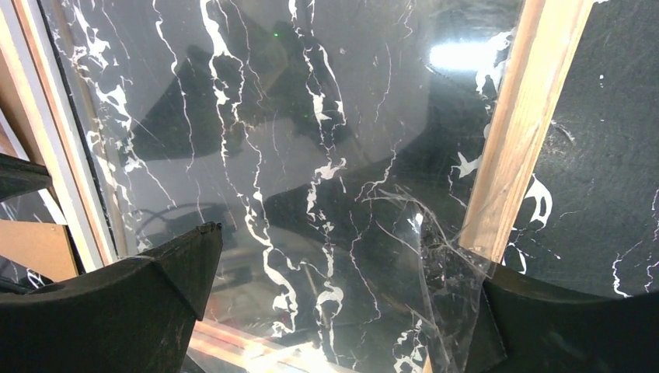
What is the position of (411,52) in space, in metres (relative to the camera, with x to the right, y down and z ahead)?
(0.039, -0.067, 0.163)

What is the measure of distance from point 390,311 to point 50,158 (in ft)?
0.970

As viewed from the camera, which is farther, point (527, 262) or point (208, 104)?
point (208, 104)

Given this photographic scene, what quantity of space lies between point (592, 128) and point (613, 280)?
0.283ft

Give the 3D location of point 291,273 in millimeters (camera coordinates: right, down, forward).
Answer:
(-29, 64, 256)

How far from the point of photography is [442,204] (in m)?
0.191

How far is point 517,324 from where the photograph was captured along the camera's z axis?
6.5 centimetres

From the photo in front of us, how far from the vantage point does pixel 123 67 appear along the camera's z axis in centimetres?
22.4

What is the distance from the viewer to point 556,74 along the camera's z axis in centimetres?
14.4

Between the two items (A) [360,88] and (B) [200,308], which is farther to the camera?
(A) [360,88]

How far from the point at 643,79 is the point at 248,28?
0.609ft

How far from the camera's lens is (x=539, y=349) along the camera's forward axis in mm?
60

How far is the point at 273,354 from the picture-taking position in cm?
29.9

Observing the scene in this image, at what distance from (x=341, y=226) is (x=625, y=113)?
154mm

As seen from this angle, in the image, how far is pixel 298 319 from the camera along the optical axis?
27.6cm

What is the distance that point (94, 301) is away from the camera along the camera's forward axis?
0.068 metres

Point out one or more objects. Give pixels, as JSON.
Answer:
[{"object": "sheet", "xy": [444, 264]}]

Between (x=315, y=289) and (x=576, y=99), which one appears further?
(x=315, y=289)
